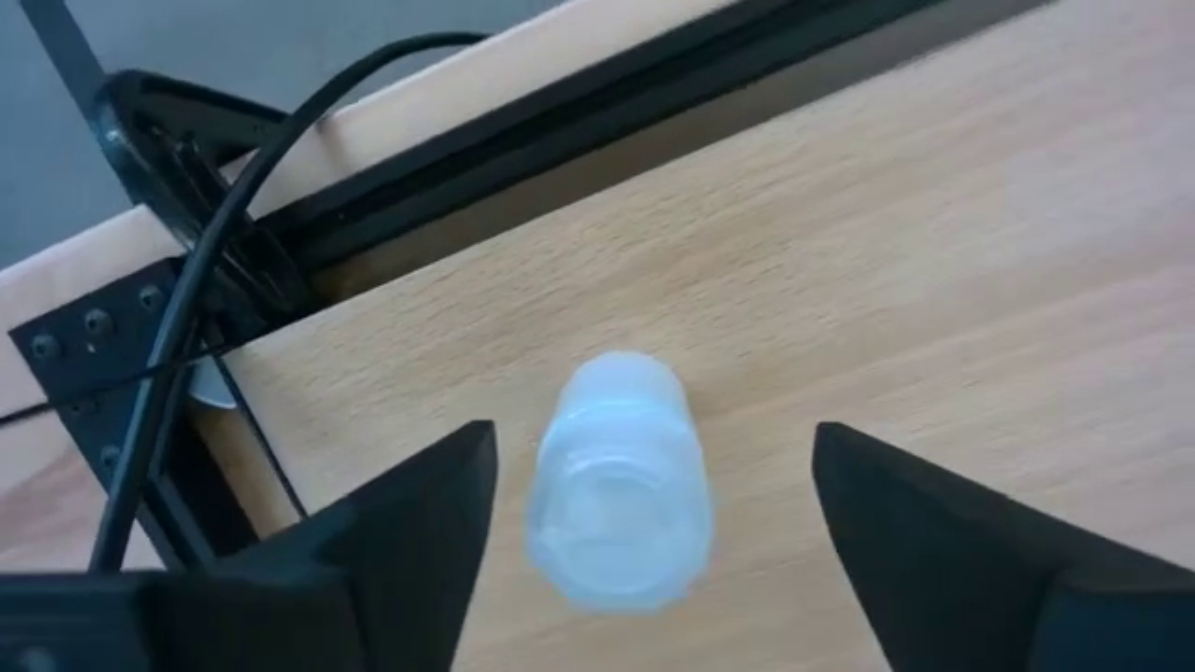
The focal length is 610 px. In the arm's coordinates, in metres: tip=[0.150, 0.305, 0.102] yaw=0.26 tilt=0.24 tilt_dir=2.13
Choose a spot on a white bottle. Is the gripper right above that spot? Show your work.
White bottle: pixel (620, 516)
Where the gripper would land: (658, 447)
Offset right in the picture: about -0.006 m
Offset up in the picture: about -0.007 m
Picture right, in the arm's axes = (cos(yaw), sin(yaw)) = (cos(0.26), sin(0.26)) = (0.966, 0.257)
Picture up, in the arm's axes = (-sin(yaw), cos(yaw)) = (-0.257, 0.966)
Move = offset right * picture right + offset up * picture up = -0.006 * (0.966, 0.257) + (-0.007) * (-0.257, 0.966) = (-0.004, -0.008) m
New position = tip + move = (0.150, 0.305) + (-0.004, -0.008) = (0.146, 0.297) m
Length of the move = sqrt((-0.004)^2 + (-0.008)^2) = 0.009 m
Lined up (within 0.02 m)? 0.009 < 0.02, so yes
